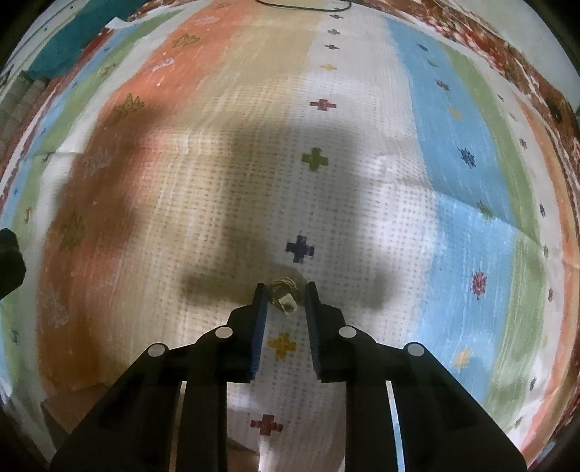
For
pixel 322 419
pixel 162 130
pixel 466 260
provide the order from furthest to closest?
pixel 162 130
pixel 466 260
pixel 322 419

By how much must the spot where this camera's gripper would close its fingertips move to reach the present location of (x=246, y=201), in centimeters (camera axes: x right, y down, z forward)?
(-2.7, -5.8, 0.2)

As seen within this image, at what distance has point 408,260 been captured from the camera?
122mm

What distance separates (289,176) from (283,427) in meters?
0.158

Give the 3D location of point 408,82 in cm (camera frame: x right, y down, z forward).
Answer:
(12.5, -16.2, 16.7)

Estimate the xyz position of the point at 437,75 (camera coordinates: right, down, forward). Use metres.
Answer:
(0.189, -0.207, 0.179)

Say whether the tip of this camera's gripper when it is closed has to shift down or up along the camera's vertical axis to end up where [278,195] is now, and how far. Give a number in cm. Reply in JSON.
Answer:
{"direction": "up", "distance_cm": 6.2}

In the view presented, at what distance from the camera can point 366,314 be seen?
11.6 centimetres

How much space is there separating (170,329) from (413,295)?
0.149 m

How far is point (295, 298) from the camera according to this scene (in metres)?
0.119

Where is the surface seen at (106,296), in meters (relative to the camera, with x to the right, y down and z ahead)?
(-0.127, 0.041, 0.112)

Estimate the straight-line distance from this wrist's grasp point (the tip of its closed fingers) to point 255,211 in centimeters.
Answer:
5.6

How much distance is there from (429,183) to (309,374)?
14.8 centimetres

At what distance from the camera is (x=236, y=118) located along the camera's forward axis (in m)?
0.145

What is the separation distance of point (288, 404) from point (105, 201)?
19.1 cm

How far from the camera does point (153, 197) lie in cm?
13.0

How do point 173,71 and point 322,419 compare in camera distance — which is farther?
point 173,71

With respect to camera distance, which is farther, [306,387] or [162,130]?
[162,130]

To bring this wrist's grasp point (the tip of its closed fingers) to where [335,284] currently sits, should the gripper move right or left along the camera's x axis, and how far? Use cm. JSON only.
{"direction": "right", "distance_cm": 2.5}

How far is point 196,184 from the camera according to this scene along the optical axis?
5.23 inches

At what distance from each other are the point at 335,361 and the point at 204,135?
6.18 inches

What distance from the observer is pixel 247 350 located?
0.071 meters

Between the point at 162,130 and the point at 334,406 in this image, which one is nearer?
the point at 334,406

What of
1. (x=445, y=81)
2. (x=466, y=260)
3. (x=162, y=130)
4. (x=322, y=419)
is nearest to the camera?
(x=322, y=419)

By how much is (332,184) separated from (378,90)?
0.385 ft

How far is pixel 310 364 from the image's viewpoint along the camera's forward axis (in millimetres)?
110

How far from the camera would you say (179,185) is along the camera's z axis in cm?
13.3
